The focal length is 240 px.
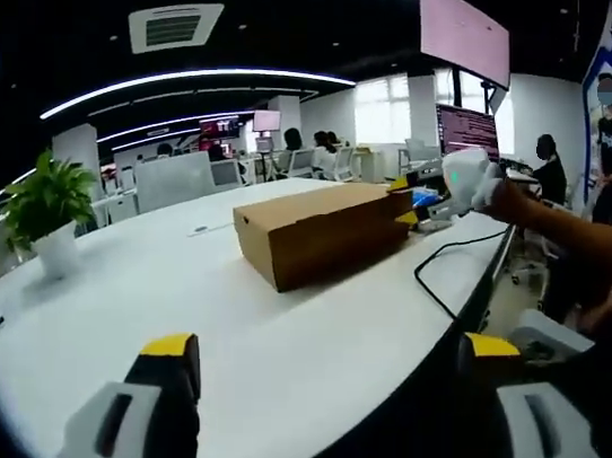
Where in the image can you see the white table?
(172, 323)

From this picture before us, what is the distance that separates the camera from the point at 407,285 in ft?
0.775

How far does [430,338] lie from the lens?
0.165m

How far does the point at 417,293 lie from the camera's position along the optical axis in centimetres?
21.6

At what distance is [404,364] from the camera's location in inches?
6.58
